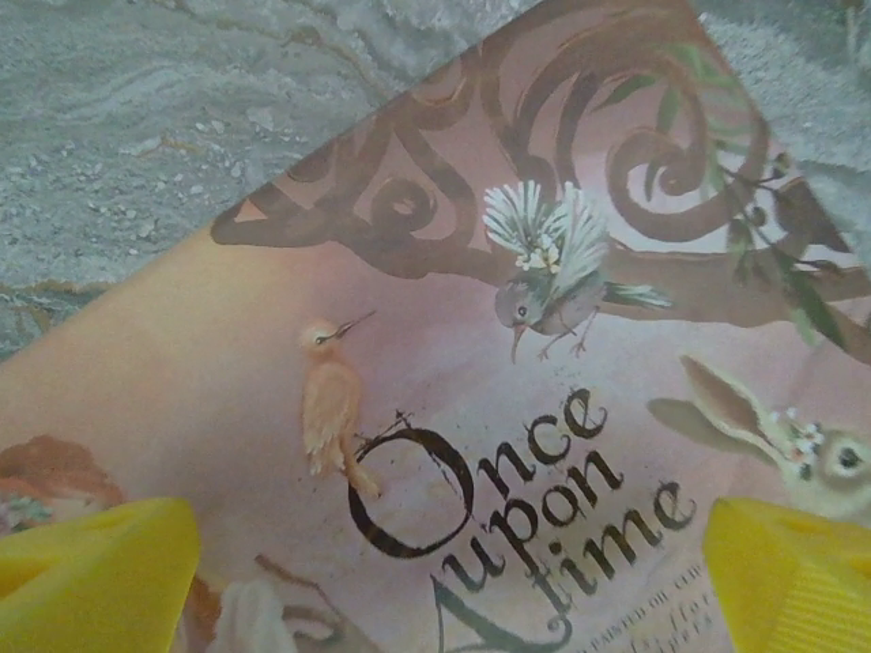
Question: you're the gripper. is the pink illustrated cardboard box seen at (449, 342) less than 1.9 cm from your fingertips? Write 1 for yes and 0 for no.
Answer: 0

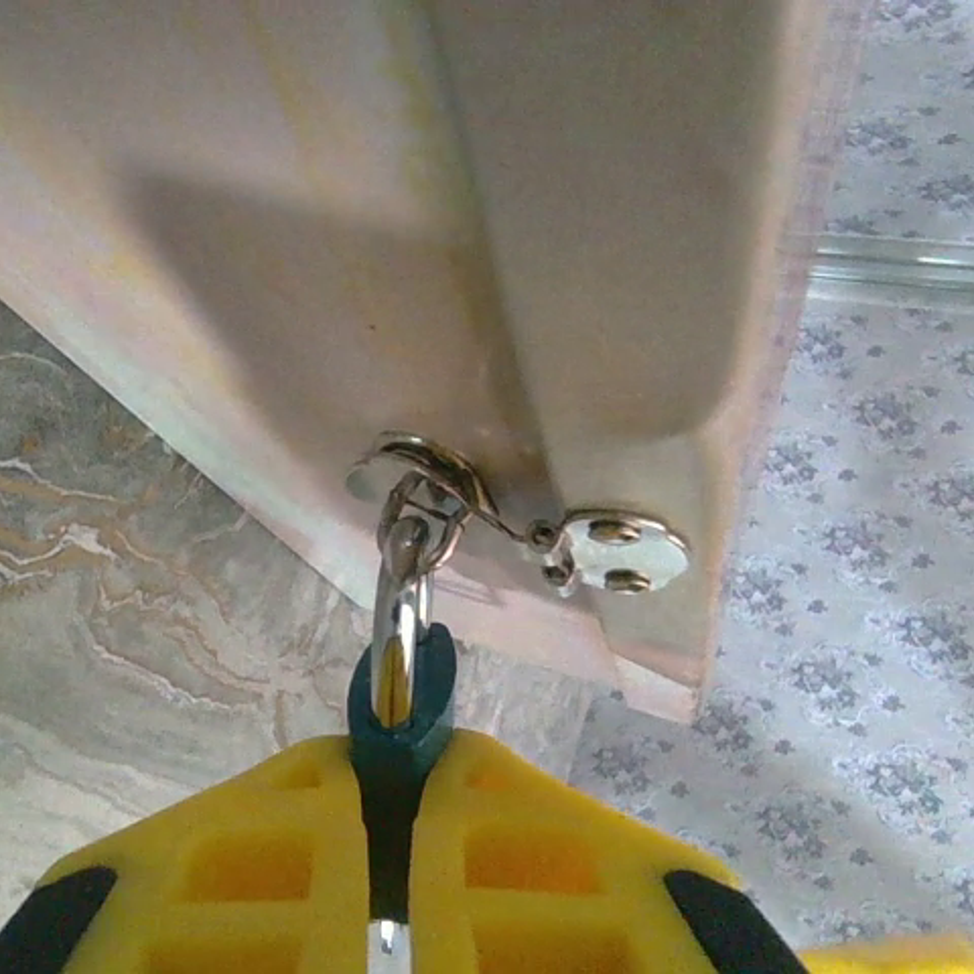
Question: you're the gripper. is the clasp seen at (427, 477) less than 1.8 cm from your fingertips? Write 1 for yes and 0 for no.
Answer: 0

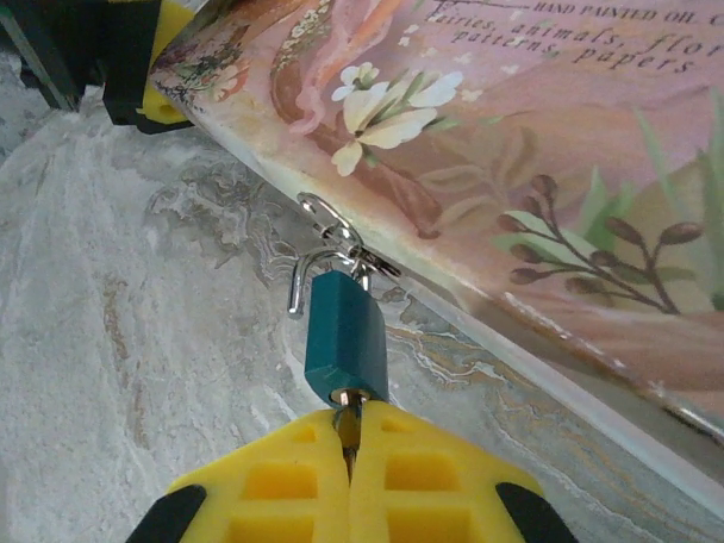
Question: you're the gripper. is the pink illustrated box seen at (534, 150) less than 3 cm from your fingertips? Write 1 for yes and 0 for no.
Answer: 0

